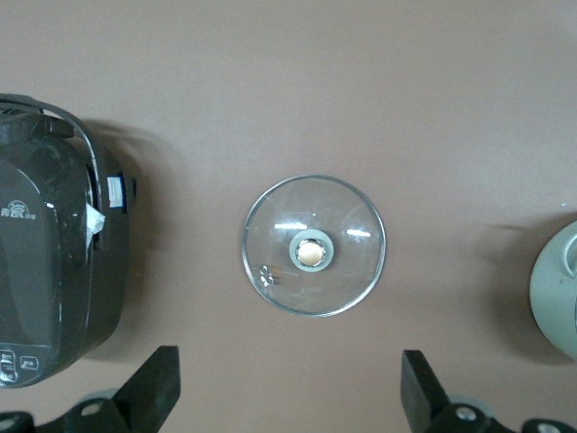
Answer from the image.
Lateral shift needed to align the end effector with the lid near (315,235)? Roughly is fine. It's 10 mm to the right.
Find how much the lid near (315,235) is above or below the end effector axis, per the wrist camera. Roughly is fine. It's 12 mm up.
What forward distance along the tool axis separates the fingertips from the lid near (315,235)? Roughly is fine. Looks like 428 mm.
